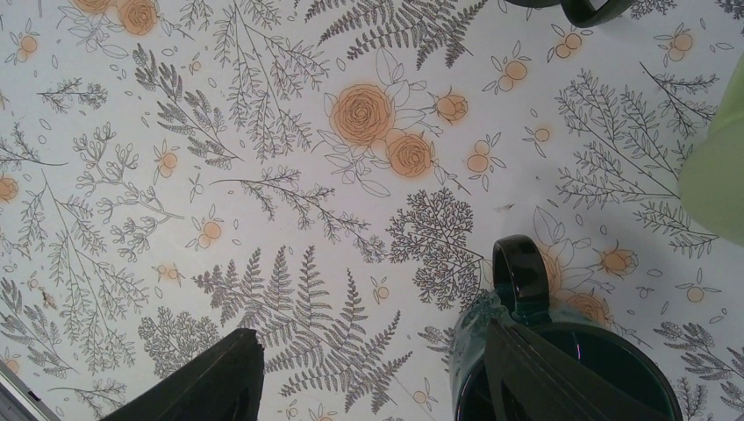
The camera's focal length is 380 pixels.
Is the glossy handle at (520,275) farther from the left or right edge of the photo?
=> left
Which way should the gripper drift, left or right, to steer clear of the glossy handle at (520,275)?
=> left
